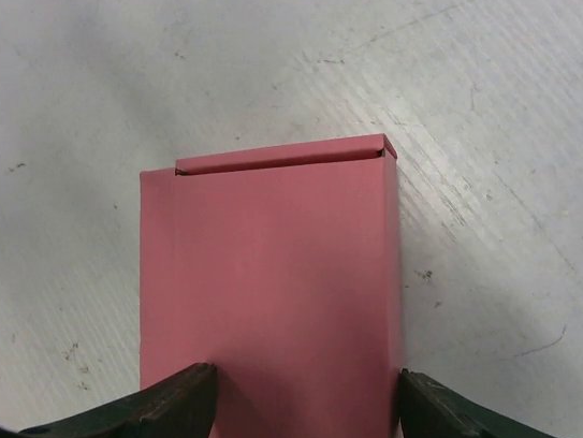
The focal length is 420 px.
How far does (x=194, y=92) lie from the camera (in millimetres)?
183

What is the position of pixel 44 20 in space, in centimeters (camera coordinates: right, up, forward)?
(-12.1, 9.7, 21.1)

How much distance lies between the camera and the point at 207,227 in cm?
15.1

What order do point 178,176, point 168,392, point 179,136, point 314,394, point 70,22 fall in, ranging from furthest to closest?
point 70,22, point 179,136, point 178,176, point 314,394, point 168,392

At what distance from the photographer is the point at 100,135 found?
0.196 metres

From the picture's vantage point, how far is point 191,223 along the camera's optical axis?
0.154 meters

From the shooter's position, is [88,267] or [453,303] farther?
[88,267]

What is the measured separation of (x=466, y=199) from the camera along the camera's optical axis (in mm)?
148

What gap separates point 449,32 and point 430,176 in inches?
2.12

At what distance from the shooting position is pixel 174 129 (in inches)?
7.26

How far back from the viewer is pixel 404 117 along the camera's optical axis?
156mm

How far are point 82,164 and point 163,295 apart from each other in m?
0.082

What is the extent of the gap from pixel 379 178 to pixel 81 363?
0.156 meters

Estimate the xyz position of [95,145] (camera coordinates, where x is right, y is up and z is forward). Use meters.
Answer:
(-0.090, 0.034, 0.196)

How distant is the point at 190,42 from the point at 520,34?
13.1 cm

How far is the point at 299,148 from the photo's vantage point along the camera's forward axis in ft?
0.470

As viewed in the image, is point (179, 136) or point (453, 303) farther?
point (179, 136)

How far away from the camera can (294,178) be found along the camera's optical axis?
139mm

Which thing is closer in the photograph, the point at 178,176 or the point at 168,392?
the point at 168,392

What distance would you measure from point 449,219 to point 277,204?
62 mm

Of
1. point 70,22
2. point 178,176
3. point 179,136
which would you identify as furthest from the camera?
point 70,22

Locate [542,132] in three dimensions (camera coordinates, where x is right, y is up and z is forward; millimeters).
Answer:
(87, 30, 142)

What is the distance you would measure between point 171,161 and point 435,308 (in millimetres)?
122
